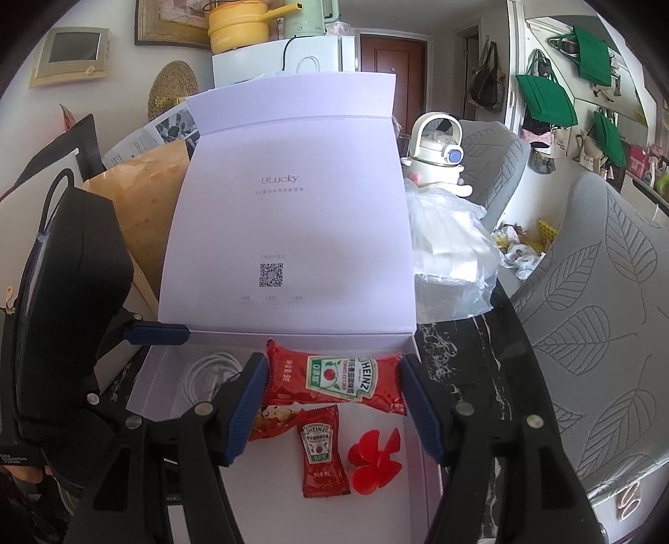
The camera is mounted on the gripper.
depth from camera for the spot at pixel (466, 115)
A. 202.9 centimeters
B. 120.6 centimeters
A. 202.9 centimeters
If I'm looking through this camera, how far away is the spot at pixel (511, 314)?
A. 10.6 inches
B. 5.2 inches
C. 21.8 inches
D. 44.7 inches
A. 10.6 inches
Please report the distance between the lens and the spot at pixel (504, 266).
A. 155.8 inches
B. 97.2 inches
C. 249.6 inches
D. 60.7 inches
D. 60.7 inches
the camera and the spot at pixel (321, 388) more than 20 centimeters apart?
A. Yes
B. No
B. No
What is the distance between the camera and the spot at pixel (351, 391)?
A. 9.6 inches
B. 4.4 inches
B. 4.4 inches
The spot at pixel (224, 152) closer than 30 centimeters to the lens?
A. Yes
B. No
A. Yes
